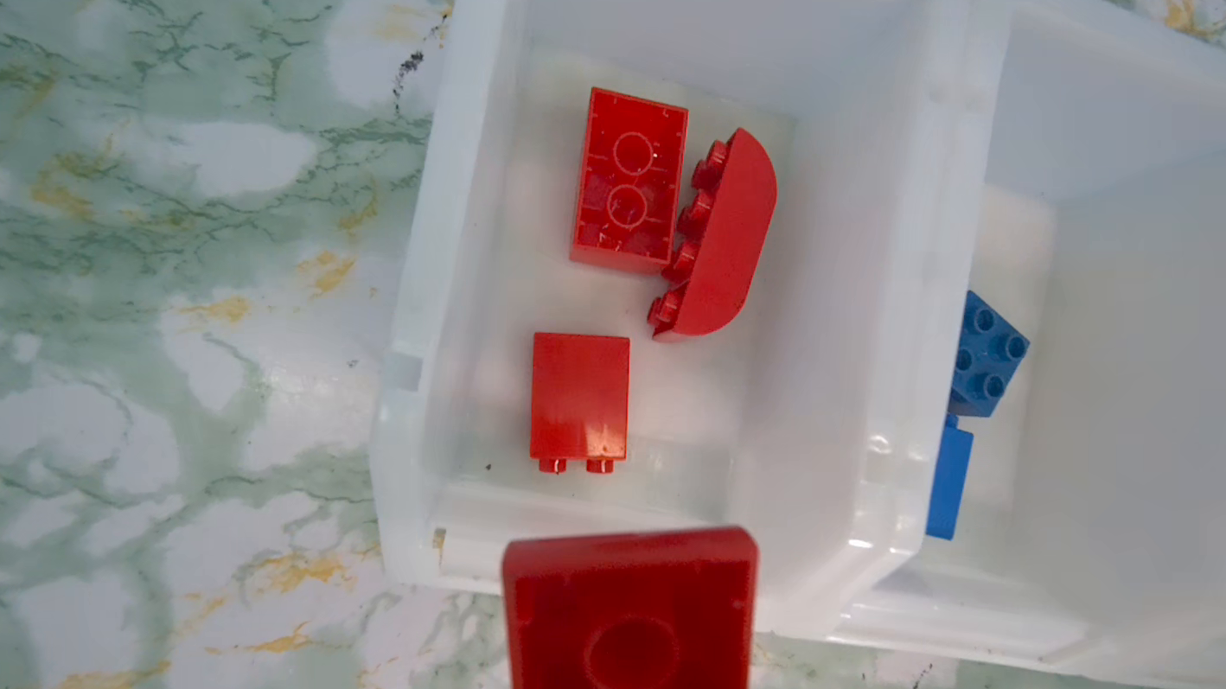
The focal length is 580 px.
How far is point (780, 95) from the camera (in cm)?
20.2
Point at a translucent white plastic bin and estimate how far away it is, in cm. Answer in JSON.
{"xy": [794, 28], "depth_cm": 16.7}
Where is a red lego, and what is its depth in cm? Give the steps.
Pixel: (582, 366)
Edge pixels: (532, 402), (628, 405)
Size in pixels = √((628 - 532)² + (405 - 402)²) = 96 px
Actual size ≈ 3.1 cm
Distance = focal length × actual size / size in pixels = 580 × 3.1 / 96 = 18.7 cm
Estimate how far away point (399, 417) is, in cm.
12.3
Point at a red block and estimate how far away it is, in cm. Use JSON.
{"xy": [628, 612], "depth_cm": 7.1}
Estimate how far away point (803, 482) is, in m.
0.17
